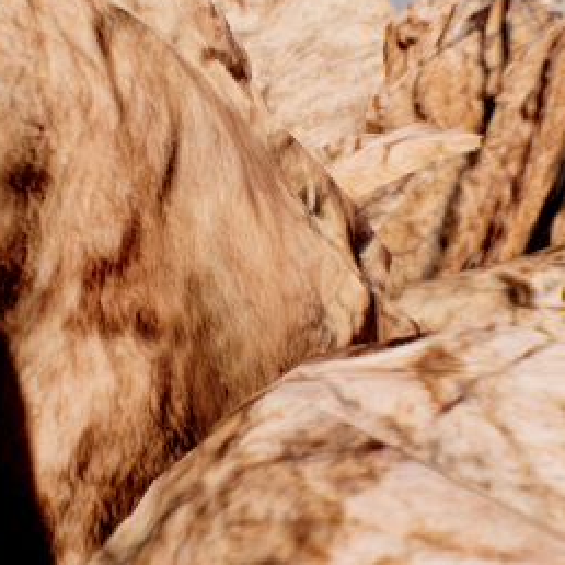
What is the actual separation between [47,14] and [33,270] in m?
2.38

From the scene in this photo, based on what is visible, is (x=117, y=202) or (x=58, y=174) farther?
(x=117, y=202)

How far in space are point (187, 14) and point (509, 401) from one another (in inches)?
248

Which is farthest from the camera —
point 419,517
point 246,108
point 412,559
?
point 246,108

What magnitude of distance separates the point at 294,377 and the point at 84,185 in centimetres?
239

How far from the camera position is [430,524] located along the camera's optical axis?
12.5ft

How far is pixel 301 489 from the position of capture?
14.3 ft

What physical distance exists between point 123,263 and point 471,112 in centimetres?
2709

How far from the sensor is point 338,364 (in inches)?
263

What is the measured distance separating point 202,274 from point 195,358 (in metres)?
0.84

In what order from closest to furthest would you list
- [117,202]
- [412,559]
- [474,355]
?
1. [412,559]
2. [117,202]
3. [474,355]

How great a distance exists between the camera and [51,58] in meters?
5.46

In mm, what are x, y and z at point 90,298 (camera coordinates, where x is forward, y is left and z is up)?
(5133, 1440, -108)

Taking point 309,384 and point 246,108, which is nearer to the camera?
point 309,384

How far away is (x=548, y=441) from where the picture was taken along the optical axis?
5145 mm

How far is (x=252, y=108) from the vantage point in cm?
929

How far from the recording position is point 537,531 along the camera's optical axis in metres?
3.60

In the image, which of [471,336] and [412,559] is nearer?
[412,559]

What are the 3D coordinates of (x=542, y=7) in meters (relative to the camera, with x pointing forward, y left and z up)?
(27.62, -9.90, 10.78)

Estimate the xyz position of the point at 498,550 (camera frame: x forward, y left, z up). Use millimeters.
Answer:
(3530, -927, -1163)

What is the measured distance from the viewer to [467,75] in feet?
100

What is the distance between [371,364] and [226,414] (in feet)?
4.45

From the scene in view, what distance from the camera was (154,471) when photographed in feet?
18.4
